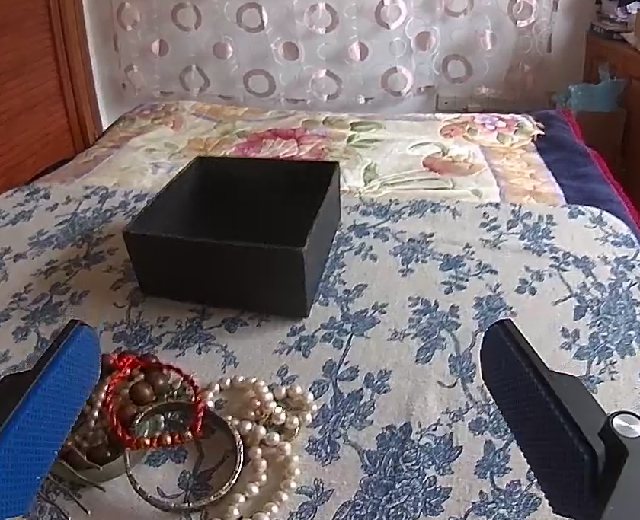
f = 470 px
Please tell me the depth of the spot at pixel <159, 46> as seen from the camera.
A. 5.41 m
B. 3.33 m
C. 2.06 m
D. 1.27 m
C.
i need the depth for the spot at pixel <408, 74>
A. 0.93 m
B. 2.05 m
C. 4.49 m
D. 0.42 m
B.
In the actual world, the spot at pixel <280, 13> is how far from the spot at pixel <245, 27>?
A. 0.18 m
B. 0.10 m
A.
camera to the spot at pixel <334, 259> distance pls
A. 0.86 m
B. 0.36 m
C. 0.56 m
B.
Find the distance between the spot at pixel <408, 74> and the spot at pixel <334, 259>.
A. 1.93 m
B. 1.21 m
A.
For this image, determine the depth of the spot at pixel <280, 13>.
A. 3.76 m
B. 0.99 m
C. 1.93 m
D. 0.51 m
C.
